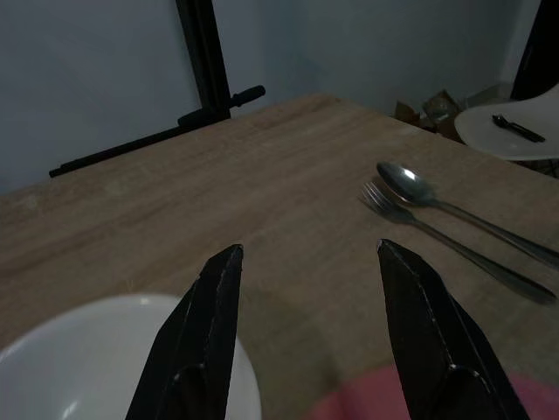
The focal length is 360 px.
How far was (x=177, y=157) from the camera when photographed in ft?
1.57

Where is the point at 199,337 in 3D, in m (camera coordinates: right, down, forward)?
(-0.016, 0.025, 0.070)

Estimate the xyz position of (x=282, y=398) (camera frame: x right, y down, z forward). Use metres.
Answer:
(0.000, 0.109, 0.204)

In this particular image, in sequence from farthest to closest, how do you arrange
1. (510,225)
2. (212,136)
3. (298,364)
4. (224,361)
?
(212,136)
(510,225)
(298,364)
(224,361)

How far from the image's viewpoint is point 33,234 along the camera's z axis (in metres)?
0.37

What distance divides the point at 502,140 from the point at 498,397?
1.08 metres

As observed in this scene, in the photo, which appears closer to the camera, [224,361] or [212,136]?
[224,361]

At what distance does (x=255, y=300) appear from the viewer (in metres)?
0.27

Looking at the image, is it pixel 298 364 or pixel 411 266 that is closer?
pixel 411 266

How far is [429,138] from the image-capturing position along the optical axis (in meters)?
0.44

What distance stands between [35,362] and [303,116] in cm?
44.6

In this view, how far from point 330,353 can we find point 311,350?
0.49 inches

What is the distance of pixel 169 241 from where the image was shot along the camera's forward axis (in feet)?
1.10

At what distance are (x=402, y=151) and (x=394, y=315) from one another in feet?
1.19

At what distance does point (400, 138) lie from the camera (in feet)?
1.48

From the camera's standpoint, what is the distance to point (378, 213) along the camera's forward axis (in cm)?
33.7

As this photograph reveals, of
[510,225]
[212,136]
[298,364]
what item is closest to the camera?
[298,364]

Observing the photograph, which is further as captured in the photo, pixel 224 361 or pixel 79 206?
pixel 79 206

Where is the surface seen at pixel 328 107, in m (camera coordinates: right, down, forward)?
(0.074, -0.163, 0.564)

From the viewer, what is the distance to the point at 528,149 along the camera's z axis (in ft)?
3.01

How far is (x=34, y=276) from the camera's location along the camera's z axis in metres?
0.32

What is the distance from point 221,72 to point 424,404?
0.91m

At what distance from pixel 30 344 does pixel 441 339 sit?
24.8cm
